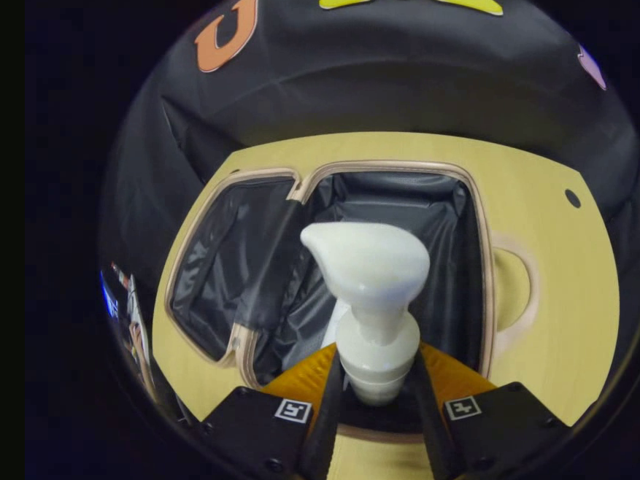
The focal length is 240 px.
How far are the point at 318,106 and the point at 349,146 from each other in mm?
149

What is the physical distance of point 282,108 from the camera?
460mm

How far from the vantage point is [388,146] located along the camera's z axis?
1.371 ft

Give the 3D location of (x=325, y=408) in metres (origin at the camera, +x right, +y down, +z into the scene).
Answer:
(-0.002, 0.070, 0.068)

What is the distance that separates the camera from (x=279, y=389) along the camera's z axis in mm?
83

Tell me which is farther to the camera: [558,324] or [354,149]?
[354,149]

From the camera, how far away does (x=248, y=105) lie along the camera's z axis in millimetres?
437

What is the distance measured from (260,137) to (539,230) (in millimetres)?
597

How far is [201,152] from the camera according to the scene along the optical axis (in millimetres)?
507

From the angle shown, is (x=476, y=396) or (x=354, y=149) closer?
(x=476, y=396)

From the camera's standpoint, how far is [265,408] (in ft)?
0.206

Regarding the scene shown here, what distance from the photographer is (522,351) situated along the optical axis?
17.4 cm

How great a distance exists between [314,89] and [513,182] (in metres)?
0.453

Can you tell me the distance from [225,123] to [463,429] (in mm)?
620

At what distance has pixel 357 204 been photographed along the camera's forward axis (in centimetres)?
35.1

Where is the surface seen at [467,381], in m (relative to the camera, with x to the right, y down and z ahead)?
(0.058, 0.068, 0.069)

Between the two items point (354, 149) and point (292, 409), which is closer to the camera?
point (292, 409)

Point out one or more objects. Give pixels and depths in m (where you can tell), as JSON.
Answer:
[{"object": "white pump bottle", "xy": [368, 264]}, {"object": "white tube", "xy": [336, 327]}, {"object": "table", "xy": [565, 322], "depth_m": 0.163}, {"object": "suitcase handle", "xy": [513, 287]}]
